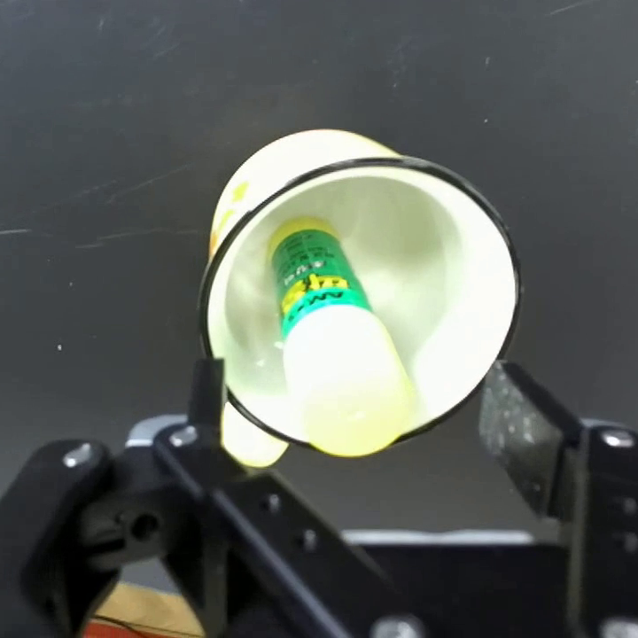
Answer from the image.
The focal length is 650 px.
Question: Give me the width of the glue stick, please.
A: 2.8 cm B: 6.0 cm
Answer: A

Question: I want to know how far the glue stick is from the camera.
A: 17.4 cm B: 133.2 cm C: 67.6 cm D: 34.3 cm
Answer: A

